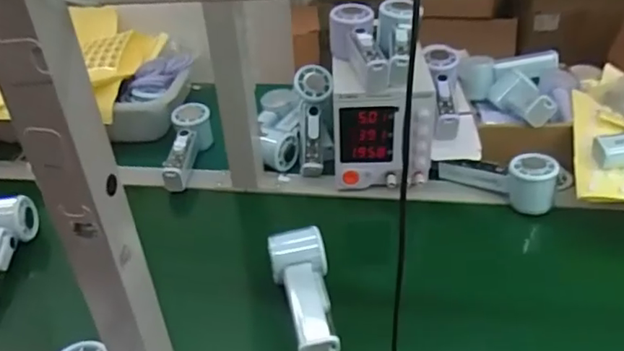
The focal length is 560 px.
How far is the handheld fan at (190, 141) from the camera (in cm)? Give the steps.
Endpoints: (197, 102), (181, 192)
Real span ≈ 13.6 cm
Span in the image = √((197 − 181)² + (192 − 102)²) = 91 px
Distance = focal length × real span ÷ span in the image = 560 × 13.6 ÷ 91 = 83.7 cm
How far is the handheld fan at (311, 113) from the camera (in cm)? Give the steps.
Endpoints: (313, 64), (312, 177)
Real span ≈ 16.2 cm
Span in the image = √((313 − 312)² + (177 − 64)²) = 113 px
Distance = focal length × real span ÷ span in the image = 560 × 16.2 ÷ 113 = 80.3 cm
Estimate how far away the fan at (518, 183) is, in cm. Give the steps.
Endpoints: (438, 172), (559, 172)
Real span ≈ 15.9 cm
Span in the image = 559 − 438 = 121 px
Distance = focal length × real span ÷ span in the image = 560 × 15.9 ÷ 121 = 73.6 cm
